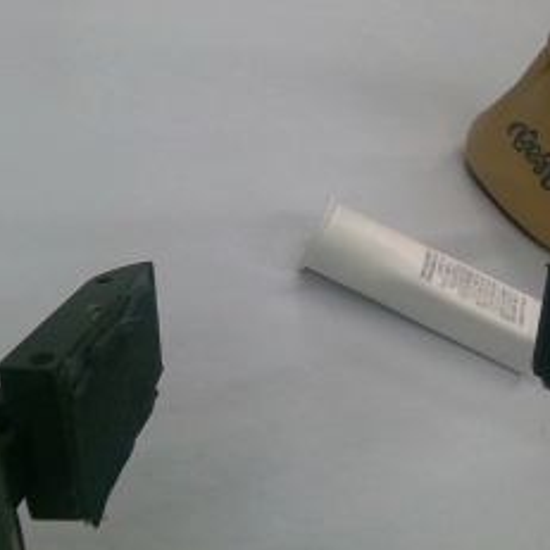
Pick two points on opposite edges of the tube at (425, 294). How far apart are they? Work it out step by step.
Physical size ≈ 2.4 cm
Edge pixels: (414, 318), (446, 254)
Apparent size = √((446 − 414)² + (318 − 254)²) = 72 px
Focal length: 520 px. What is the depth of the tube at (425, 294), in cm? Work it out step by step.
Depth = focal length × physical size ÷ apparent size = 520 × 2.4 ÷ 72 = 17.3 cm
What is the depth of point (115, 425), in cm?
7.7
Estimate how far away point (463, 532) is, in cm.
14.4
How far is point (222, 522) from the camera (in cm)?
13.0
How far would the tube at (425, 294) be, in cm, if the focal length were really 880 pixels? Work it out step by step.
Depth = focal length × physical size ÷ apparent size = 880 × 2.4 ÷ 72 = 29.3 cm
